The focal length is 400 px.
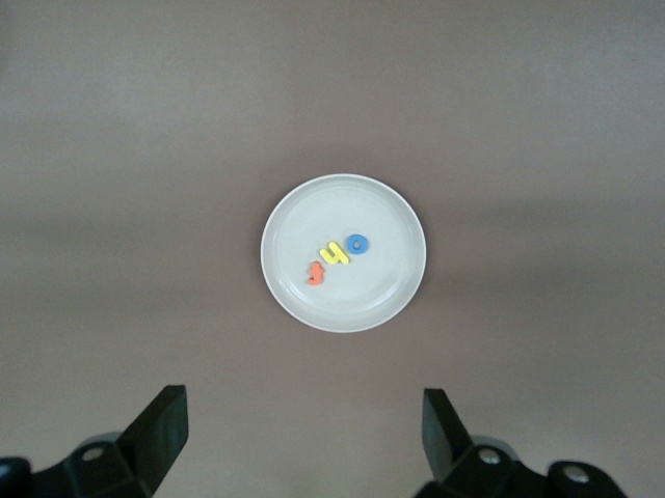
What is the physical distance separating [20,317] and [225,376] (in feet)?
0.968

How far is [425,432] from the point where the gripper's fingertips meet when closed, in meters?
0.048

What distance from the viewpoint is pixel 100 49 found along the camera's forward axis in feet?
1.484

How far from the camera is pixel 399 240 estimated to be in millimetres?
491

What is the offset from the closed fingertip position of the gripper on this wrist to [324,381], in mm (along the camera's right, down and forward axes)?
(-4, 122, 395)

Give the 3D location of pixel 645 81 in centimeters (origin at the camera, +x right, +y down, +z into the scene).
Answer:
(34.2, -18.6, 43.9)

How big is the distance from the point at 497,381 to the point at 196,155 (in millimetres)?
491

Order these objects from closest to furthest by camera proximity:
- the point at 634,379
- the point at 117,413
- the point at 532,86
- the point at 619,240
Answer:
the point at 532,86
the point at 619,240
the point at 634,379
the point at 117,413

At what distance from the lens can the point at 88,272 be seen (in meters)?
0.528

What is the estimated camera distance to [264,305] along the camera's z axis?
0.531m

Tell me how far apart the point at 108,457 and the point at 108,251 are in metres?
0.479

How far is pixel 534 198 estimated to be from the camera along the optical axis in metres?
0.478

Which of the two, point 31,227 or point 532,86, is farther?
point 31,227

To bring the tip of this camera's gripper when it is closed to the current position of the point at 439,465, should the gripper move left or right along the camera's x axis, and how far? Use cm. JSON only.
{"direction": "right", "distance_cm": 4.3}

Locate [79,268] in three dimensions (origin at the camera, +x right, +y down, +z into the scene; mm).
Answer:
(-338, 23, 527)

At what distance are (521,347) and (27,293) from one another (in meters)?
0.668

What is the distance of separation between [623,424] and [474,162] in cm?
43.2

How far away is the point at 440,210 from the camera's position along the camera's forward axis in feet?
1.597

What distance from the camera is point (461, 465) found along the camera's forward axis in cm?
10.2

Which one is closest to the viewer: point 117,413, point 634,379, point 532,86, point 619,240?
point 532,86

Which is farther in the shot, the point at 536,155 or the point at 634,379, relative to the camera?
the point at 634,379

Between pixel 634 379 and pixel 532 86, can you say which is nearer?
pixel 532 86

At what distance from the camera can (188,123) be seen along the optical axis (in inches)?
18.54

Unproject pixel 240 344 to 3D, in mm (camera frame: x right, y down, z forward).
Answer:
(-129, 129, 548)

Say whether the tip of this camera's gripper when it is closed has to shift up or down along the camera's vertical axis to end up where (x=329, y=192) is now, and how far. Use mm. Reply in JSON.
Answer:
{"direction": "up", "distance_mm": 129}

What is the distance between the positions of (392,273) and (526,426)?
0.304 m

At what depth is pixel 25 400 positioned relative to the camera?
58.9cm
